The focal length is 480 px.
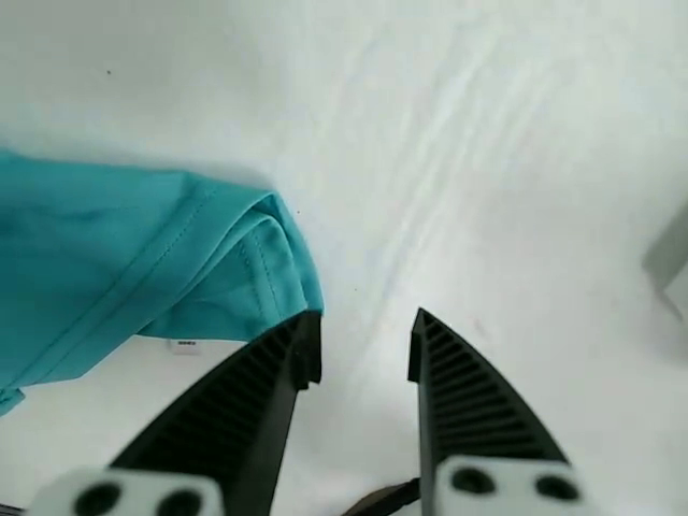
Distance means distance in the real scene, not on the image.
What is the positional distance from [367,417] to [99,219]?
14.6cm

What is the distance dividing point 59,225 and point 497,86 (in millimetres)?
160

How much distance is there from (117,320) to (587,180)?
18.7 centimetres

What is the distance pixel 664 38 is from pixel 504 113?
0.056 meters

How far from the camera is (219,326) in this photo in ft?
0.638

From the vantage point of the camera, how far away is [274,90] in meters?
0.165

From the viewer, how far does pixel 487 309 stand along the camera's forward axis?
0.680 ft

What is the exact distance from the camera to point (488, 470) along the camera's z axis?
0.246 feet

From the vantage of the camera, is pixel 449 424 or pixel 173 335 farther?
pixel 173 335

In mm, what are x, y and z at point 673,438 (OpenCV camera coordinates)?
(167, 92, 245)

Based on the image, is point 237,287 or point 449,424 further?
point 237,287

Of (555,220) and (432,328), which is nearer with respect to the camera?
(432,328)

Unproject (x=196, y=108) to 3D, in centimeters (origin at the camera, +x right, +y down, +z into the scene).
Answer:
(-5.1, -5.1, 16.7)

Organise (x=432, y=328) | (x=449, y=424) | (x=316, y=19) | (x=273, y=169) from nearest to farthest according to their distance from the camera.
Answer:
(x=449, y=424), (x=432, y=328), (x=316, y=19), (x=273, y=169)

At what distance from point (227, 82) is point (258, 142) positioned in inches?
0.86

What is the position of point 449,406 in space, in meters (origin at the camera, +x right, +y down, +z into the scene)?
(0.021, 0.029, 0.094)

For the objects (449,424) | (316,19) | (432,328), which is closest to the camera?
(449,424)

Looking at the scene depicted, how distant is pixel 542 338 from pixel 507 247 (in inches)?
1.95

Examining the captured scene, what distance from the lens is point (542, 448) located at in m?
0.082

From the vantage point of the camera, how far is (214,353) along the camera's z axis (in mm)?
213

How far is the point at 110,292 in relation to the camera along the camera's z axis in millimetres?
183

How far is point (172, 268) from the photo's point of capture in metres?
0.176

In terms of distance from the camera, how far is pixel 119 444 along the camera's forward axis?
236mm
